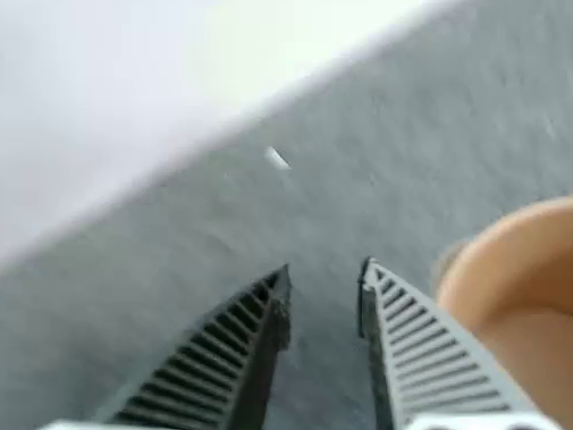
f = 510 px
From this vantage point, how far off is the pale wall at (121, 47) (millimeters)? 323 millimeters
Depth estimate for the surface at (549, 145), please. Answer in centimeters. 33.2 centimeters
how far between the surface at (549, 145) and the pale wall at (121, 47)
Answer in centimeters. 28.3 centimeters
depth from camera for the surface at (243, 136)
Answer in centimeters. 41.3 centimeters
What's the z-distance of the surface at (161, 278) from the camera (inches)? 15.1 inches
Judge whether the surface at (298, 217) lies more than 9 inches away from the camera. yes
